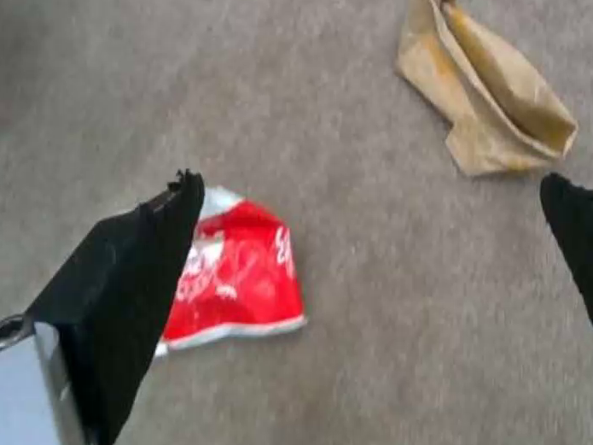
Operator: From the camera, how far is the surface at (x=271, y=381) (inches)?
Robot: 12.3 inches
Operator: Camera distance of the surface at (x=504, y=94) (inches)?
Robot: 13.2 inches
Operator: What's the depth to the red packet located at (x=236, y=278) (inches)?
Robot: 12.4 inches
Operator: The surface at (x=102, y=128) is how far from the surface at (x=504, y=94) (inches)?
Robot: 15.1 inches
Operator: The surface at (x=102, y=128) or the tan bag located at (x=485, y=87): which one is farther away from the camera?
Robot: the surface at (x=102, y=128)
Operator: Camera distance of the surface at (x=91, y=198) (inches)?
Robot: 15.7 inches
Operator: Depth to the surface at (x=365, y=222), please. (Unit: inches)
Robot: 13.9 inches
